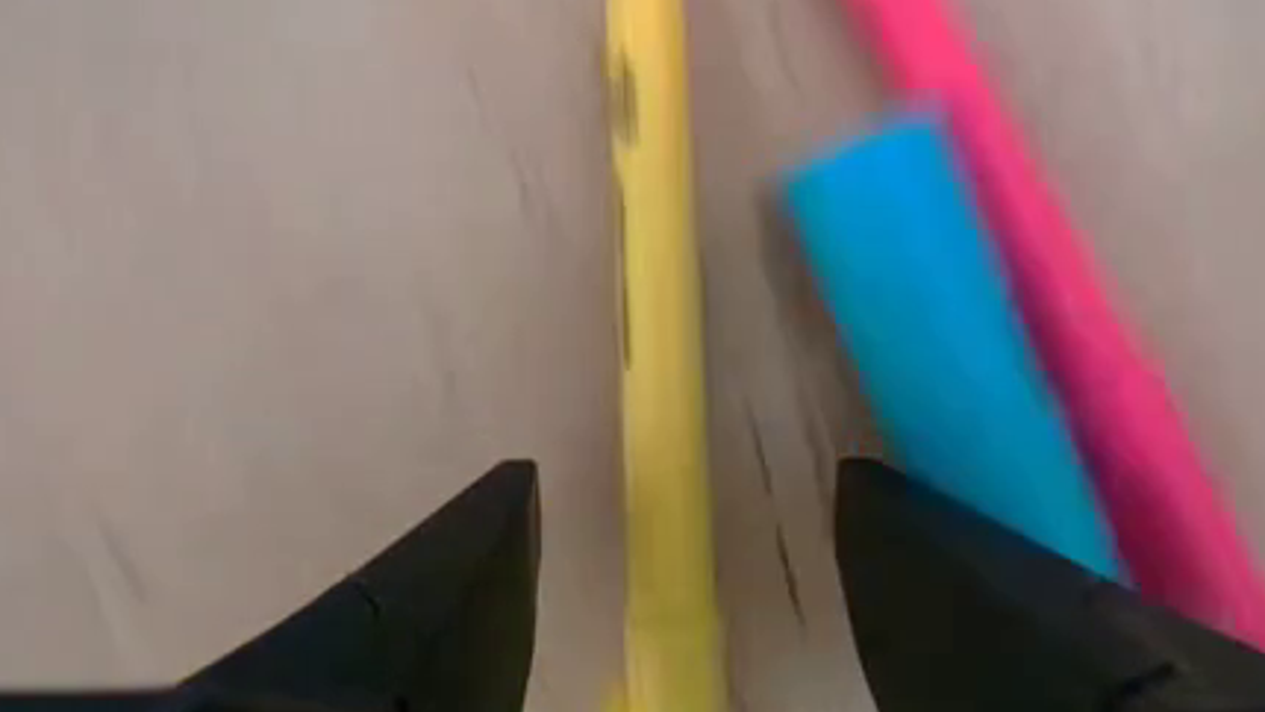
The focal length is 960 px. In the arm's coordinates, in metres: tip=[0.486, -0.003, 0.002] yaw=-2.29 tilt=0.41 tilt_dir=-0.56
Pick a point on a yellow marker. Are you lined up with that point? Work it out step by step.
Yellow marker: at (648, 422)
Spot straight below the gripper: (695, 509)
Offset right in the picture ≈ -0.005 m
Offset up in the picture ≈ 0.010 m
Picture right, in the arm's axes = (cos(yaw), sin(yaw)) = (cos(-2.29), sin(-2.29)) = (-0.659, -0.752)
Picture up, in the arm's axes = (-sin(yaw), cos(yaw)) = (0.752, -0.659)
Move = offset right × picture right + offset up × picture up = -0.005 × (-0.659, -0.752) + 0.010 × (0.752, -0.659) = (0.011, -0.003) m
Goal = tip + move = (0.486, -0.003) + (0.011, -0.003) = (0.497, -0.006) m
Distance to move = √(0.011² + (-0.003)²) = 0.011 m
Lined up (within 0.02 m)? 0.011 < 0.02, so yes
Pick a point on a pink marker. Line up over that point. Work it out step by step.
Pink marker: at (1042, 289)
Spot straight below the gripper: (695, 509)
Offset right in the picture ≈ 0.039 m
Offset up in the picture ≈ 0.025 m
Picture right, in the arm's axes = (cos(yaw), sin(yaw)) = (cos(-2.29), sin(-2.29)) = (-0.659, -0.752)
Picture up, in the arm's axes = (-sin(yaw), cos(yaw)) = (0.752, -0.659)
Move = offset right × picture right + offset up × picture up = 0.039 × (-0.659, -0.752) + 0.025 × (0.752, -0.659) = (-0.007, -0.046) m
Goal = tip + move = (0.486, -0.003) + (-0.007, -0.046) = (0.479, -0.049) m
Distance to move = √((-0.007)² + (-0.046)²) = 0.047 m
Lined up to begin with (within 0.02 m)? 0.047 ≥ 0.02, so no
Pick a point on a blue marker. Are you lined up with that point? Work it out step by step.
Blue marker: at (936, 310)
Spot straight below the gripper: (695, 509)
Offset right in the picture ≈ 0.025 m
Offset up in the picture ≈ 0.022 m
Picture right, in the arm's axes = (cos(yaw), sin(yaw)) = (cos(-2.29), sin(-2.29)) = (-0.659, -0.752)
Picture up, in the arm's axes = (-sin(yaw), cos(yaw)) = (0.752, -0.659)
Move = offset right × picture right + offset up × picture up = 0.025 × (-0.659, -0.752) + 0.022 × (0.752, -0.659) = (0.000, -0.033) m
Goal = tip + move = (0.486, -0.003) + (0.000, -0.033) = (0.486, -0.036) m
Distance to move = √(0.000² + (-0.033)²) = 0.033 m
Lined up (within 0.02 m)? 0.033 ≥ 0.02, so no
